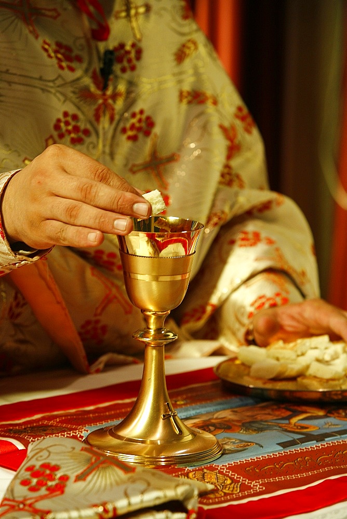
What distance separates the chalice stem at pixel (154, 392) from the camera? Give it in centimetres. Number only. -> 94.4
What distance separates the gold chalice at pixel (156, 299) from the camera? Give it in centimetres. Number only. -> 91.1
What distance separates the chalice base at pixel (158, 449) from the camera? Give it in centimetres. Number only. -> 91.1
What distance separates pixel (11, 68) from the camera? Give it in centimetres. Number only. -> 131.7
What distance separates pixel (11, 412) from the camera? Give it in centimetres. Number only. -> 108.5
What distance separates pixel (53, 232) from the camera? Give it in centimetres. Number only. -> 96.0
